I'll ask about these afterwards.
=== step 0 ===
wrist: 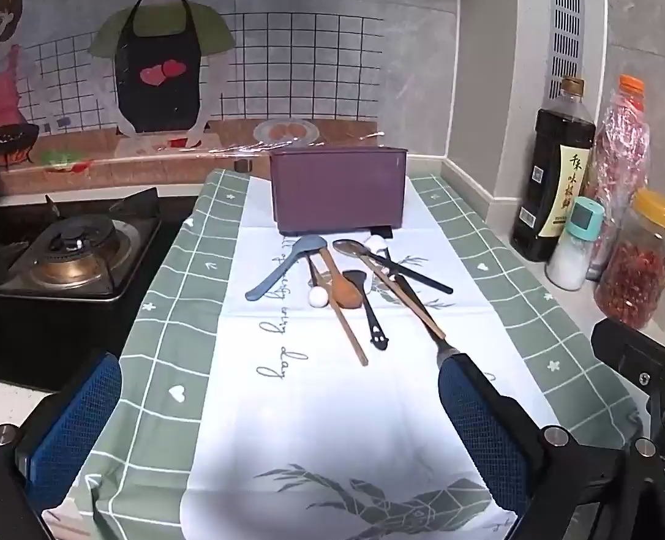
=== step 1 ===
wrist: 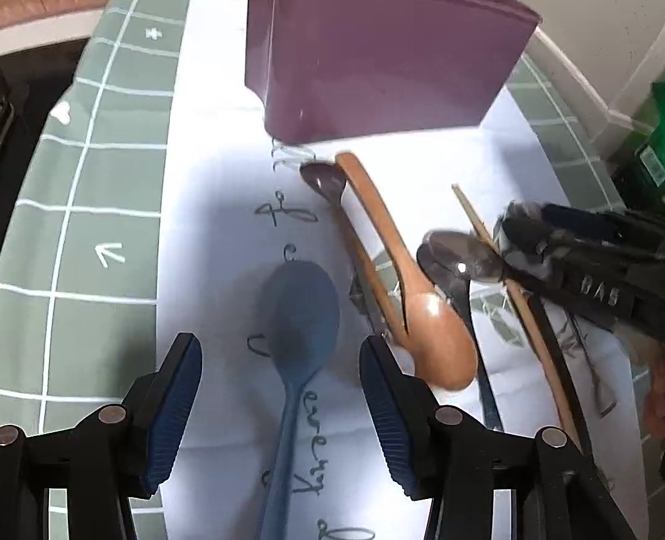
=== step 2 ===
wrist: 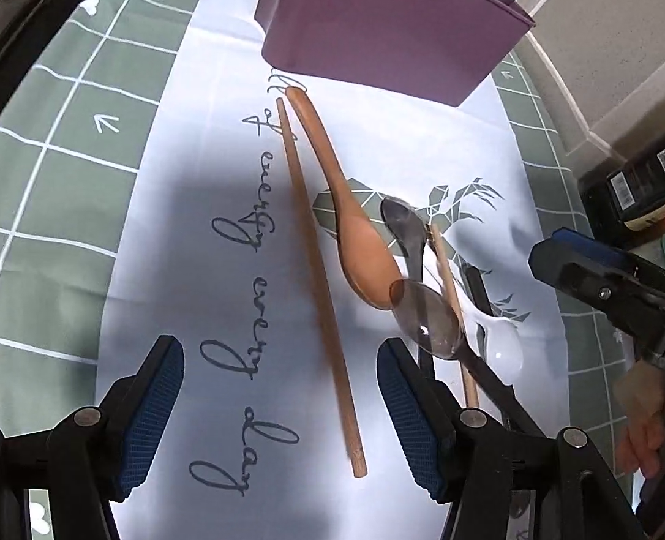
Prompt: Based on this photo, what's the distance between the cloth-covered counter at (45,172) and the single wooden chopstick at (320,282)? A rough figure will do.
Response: Best guess: 14 cm.

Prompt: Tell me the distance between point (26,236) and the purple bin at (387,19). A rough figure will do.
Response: It's about 23 cm.

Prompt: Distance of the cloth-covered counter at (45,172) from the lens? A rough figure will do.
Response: 13 cm.

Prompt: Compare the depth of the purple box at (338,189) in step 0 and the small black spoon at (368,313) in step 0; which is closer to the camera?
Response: The small black spoon is closer.

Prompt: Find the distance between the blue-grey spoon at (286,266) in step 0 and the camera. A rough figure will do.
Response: 45 cm from the camera.

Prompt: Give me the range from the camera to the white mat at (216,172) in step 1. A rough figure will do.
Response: Around 19 cm.

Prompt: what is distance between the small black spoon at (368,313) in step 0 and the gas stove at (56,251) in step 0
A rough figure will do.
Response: Best guess: 38 cm.

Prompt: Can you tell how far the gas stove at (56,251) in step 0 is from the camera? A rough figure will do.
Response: Its depth is about 37 cm.

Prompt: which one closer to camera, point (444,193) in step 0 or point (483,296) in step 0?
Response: Point (483,296) in step 0 is closest.

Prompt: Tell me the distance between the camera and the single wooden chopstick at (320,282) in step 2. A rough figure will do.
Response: About 18 cm.

